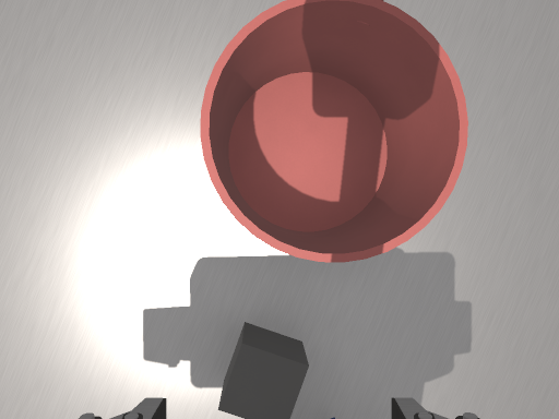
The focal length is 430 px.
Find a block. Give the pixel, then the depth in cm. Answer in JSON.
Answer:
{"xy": [263, 375], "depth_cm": 20.4}

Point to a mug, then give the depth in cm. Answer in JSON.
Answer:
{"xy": [334, 128], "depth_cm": 23.1}

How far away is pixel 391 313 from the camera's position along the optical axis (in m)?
0.241

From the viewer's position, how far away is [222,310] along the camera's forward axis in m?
0.237

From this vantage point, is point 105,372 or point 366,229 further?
point 105,372

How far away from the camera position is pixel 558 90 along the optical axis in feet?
0.787

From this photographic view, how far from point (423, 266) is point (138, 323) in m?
0.161

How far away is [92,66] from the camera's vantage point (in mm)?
229

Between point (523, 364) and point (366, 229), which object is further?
point (523, 364)

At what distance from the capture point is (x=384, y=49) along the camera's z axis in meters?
0.172

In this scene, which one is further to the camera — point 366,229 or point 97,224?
point 97,224

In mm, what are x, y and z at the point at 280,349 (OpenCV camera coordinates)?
(0, 70, 213)

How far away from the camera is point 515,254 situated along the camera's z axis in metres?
0.242

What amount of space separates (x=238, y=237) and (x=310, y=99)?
0.084 meters

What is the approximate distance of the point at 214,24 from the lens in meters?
0.231

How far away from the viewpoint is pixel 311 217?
0.233 metres

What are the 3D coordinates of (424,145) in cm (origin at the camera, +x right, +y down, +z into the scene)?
(6.1, -2.7, 18.0)

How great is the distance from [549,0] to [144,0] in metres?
0.222

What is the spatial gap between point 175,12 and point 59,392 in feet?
0.706
